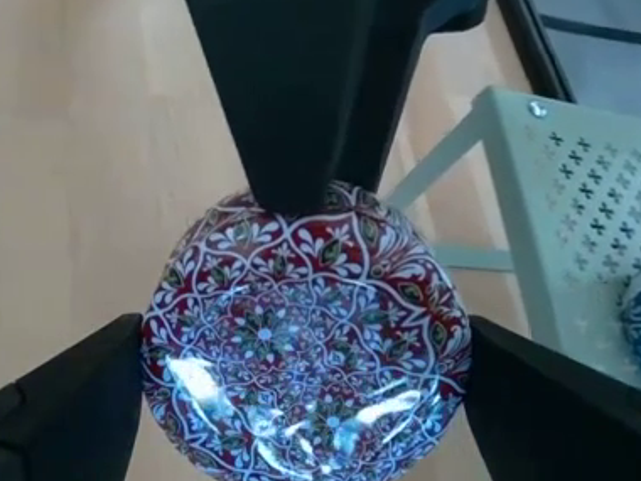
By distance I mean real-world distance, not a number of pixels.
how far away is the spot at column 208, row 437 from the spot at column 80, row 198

8.7 in

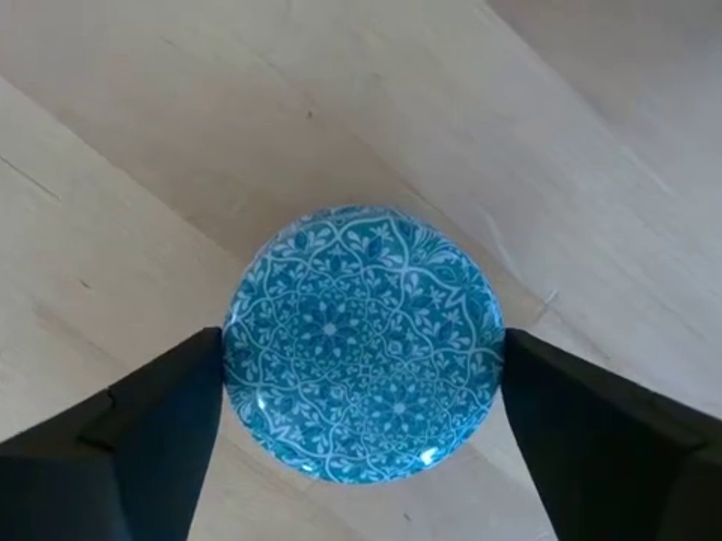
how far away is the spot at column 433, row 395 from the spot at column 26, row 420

5.0 in

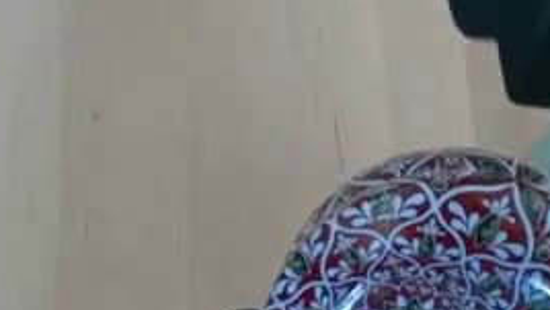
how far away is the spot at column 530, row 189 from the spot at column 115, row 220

7.9 in

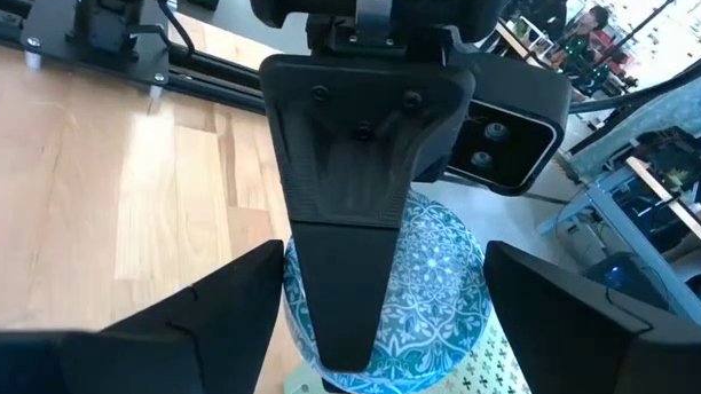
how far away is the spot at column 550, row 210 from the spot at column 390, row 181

133.8 in

